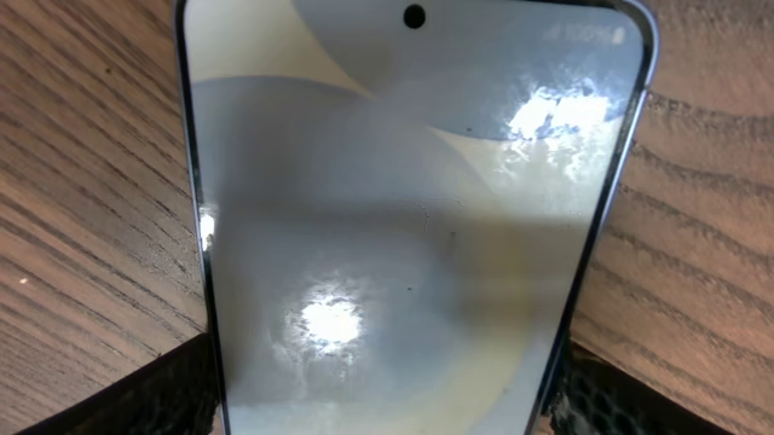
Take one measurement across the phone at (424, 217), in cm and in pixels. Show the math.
Physical size ≈ 7.9 cm
Opposite edges: (197, 217), (604, 217)
Size in pixels = 604 - 197 = 407 px
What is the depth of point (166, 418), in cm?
7.5
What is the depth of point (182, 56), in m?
0.067
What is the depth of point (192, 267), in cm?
8.6
